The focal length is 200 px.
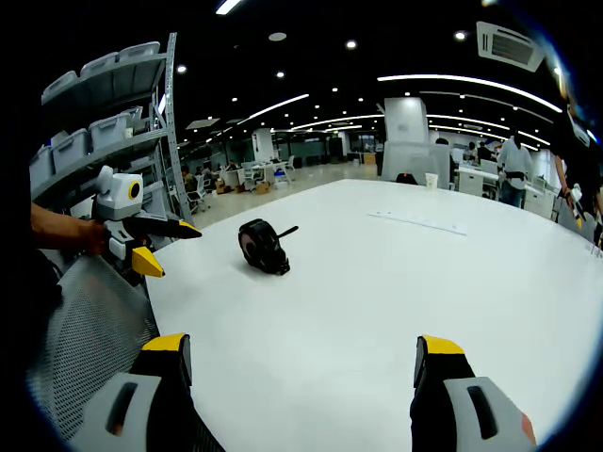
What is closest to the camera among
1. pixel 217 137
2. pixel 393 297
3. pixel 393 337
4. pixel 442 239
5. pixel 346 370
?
pixel 346 370

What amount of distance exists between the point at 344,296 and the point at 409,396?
0.165 metres

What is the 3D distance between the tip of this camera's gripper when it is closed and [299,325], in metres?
0.111

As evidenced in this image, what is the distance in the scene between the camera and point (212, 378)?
15.9 cm

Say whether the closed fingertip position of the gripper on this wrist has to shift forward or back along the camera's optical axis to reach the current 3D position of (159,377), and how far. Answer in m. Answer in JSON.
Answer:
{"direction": "back", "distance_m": 0.072}

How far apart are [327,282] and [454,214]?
520mm

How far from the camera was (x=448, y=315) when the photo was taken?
194 mm

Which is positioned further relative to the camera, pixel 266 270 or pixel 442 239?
pixel 442 239

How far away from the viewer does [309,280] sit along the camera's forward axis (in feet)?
1.021

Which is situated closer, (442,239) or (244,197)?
(442,239)

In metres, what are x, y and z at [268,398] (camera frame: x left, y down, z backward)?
(0.033, 0.147, -0.141)

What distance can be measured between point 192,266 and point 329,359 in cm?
35.3

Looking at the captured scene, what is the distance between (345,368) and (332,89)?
224.87 inches

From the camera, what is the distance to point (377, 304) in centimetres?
24.2

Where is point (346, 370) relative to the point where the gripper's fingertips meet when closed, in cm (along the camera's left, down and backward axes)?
(-3.7, 6.6, -3.8)

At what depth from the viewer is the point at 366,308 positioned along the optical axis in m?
0.239

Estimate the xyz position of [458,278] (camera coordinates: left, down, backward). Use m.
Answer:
(-0.252, 0.061, -0.253)

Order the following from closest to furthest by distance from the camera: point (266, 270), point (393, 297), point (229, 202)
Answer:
point (393, 297), point (266, 270), point (229, 202)

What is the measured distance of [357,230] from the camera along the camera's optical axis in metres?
0.469

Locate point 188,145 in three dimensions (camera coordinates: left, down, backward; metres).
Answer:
(3.761, -3.107, -5.142)

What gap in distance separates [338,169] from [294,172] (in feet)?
4.073

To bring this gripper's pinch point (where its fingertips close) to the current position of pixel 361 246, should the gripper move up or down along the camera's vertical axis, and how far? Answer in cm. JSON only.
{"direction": "up", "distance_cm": 5.1}

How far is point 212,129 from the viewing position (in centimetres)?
512.3

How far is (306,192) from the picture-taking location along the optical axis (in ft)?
3.056

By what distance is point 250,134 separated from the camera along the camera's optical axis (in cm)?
554.2

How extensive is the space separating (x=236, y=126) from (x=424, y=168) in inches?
240.49

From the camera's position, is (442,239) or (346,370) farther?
(442,239)
